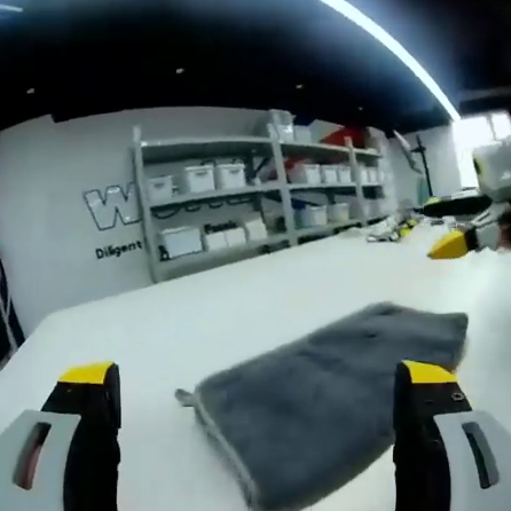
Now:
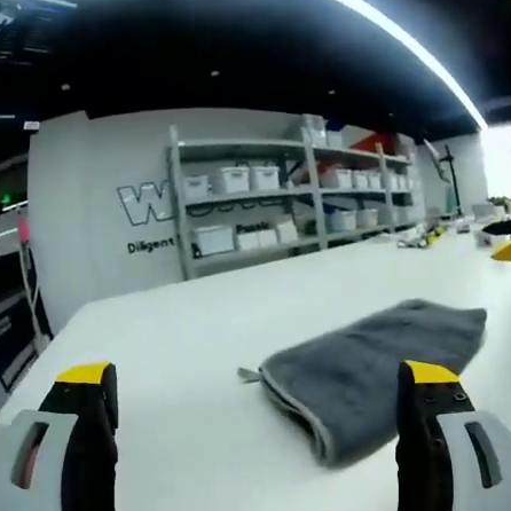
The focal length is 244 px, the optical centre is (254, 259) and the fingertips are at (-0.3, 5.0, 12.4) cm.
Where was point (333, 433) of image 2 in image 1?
[260, 483]
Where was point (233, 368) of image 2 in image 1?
[173, 388]
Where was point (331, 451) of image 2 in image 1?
[258, 504]
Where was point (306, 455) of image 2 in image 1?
[238, 501]
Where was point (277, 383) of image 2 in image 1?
[208, 413]
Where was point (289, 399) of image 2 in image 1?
[218, 436]
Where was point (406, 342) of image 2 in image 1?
[371, 358]
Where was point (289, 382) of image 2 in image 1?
[222, 412]
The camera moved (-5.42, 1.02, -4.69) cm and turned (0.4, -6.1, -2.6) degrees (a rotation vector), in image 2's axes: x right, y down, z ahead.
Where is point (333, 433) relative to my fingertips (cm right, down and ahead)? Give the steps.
In image 1: (260, 483)
Lens distortion: too large to triangulate
Depth ≈ 15.5 cm
Right of the camera ≈ 6.5 cm
Down from the camera ≈ 14.3 cm
From the fingertips = (right, down, depth) - fingertips = (6.5, 14.3, 15.5) - (-0.3, 5.0, 12.4) = (6.8, 9.3, 3.1) cm
Between the fingers? no
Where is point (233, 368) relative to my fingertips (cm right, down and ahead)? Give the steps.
In image 1: (173, 388)
Lens distortion: too large to triangulate
Depth ≈ 34.1 cm
Right of the camera ≈ -3.2 cm
Down from the camera ≈ 16.4 cm
From the fingertips = (right, down, depth) - fingertips = (-3.2, 16.4, 34.1) - (-0.3, 5.0, 12.4) = (-2.9, 11.4, 21.7) cm
Between the fingers? no
